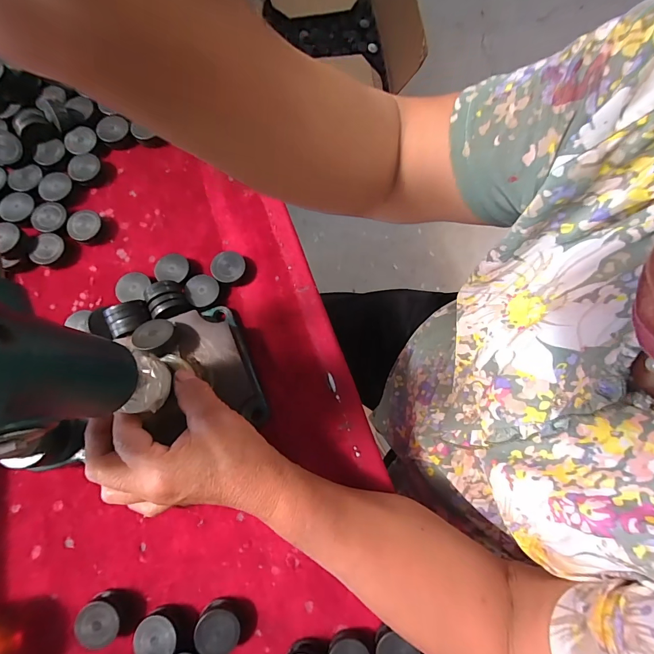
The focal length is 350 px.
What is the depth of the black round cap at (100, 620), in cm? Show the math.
Edges: (99, 593), (99, 650)
Actual size ~ 4.4 cm
Apparent size = 650 - 593 = 57 px
Distance from the camera = focal length * actual size / apparent size = 350 * 4.4 / 57 = 27.0 cm
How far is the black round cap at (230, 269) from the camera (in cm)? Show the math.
Edges: (210, 267), (246, 267)
Actual size ~ 3.6 cm
Apparent size = 246 - 210 = 36 px
Distance from the camera = focal length * actual size / apparent size = 350 * 3.6 / 36 = 35.0 cm
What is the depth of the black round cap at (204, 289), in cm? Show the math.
Edges: (184, 290), (220, 290)
Actual size ~ 3.4 cm
Apparent size = 220 - 184 = 36 px
Distance from the camera = focal length * actual size / apparent size = 350 * 3.4 / 36 = 33.1 cm
